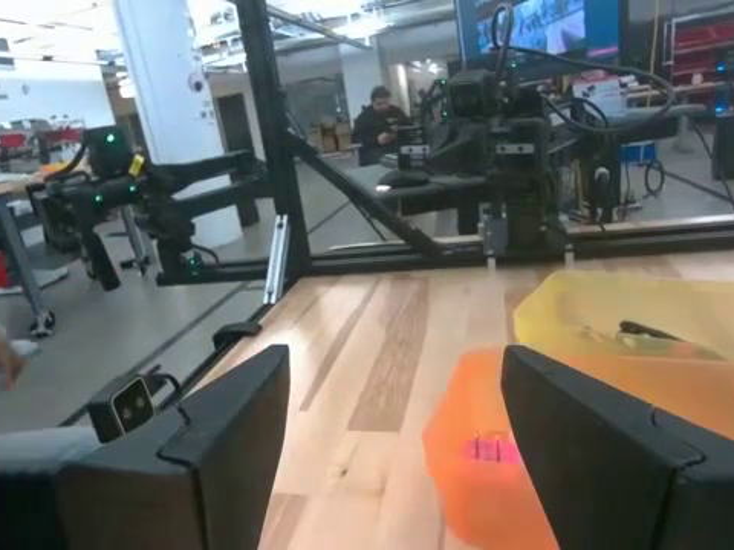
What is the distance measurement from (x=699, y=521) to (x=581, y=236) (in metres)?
0.77

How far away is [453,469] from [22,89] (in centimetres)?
545.9

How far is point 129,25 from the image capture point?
3279mm

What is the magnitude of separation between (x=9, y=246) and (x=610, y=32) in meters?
3.40

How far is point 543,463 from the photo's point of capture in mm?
89

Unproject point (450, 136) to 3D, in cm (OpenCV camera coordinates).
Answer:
(9.6, -16.1, 58.1)

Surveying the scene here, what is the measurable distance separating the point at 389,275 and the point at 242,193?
29.0 cm

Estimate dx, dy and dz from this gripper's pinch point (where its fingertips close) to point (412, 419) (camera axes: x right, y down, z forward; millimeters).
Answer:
(30, 102, 305)

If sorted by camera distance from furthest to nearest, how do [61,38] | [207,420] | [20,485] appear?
[61,38] → [207,420] → [20,485]

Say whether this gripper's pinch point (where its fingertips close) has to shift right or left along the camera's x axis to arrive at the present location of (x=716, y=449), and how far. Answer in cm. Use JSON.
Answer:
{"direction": "right", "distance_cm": 3.7}

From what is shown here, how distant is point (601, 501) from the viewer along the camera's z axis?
72 millimetres

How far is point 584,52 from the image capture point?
3.546 feet

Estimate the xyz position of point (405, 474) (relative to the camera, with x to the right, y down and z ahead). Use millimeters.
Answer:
(27, 142, 352)

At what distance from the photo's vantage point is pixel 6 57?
4240mm

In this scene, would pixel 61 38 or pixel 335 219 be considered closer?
pixel 335 219

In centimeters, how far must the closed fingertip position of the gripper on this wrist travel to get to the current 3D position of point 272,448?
3.3

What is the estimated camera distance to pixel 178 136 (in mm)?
3578

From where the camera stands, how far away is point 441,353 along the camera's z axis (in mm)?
514

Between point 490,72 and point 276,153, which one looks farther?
point 276,153

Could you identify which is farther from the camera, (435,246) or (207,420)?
(435,246)

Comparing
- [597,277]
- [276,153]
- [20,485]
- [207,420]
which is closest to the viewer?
[20,485]

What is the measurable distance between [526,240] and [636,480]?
698mm

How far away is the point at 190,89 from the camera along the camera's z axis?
353.7 cm

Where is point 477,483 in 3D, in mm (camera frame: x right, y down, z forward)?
(60, 114, 270)

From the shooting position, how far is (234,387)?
0.264ft

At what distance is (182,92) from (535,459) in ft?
12.89

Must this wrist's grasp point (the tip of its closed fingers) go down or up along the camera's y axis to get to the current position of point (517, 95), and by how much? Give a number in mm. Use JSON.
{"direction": "up", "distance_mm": 244}
